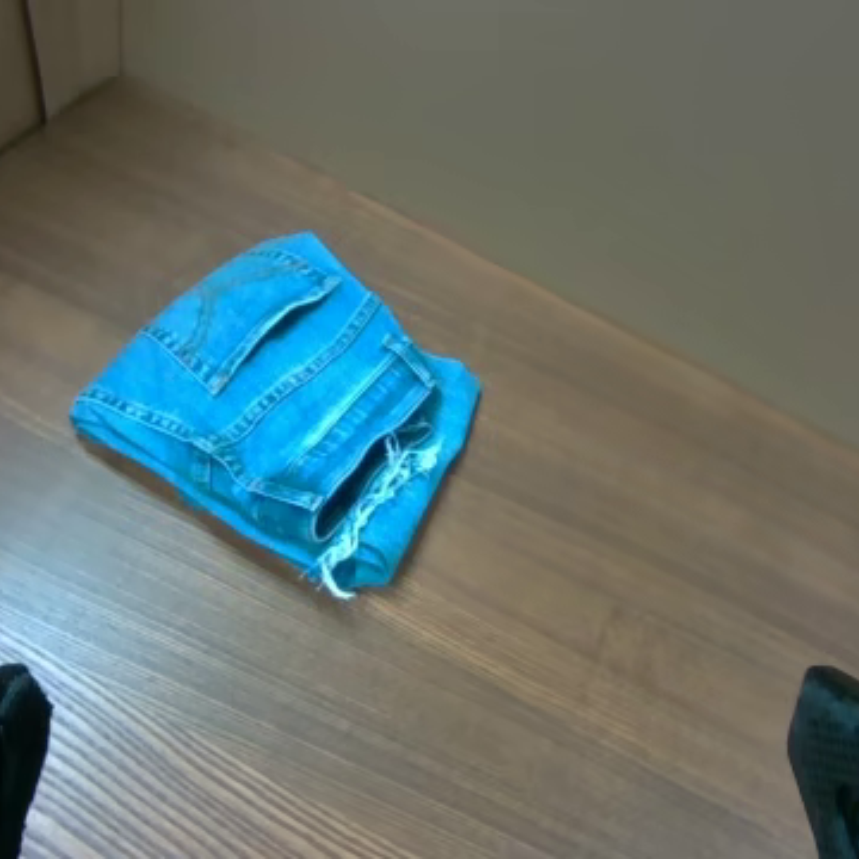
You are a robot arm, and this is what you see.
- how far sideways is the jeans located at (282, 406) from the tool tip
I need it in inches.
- Left by 3.8 inches.
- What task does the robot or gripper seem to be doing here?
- It seems to be folding or handling a garment on a flat surface.
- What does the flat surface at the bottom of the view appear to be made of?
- Wood or wood-look material
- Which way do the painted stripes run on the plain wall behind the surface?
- The wall has no painted stripes; it is a plain greyish colour.
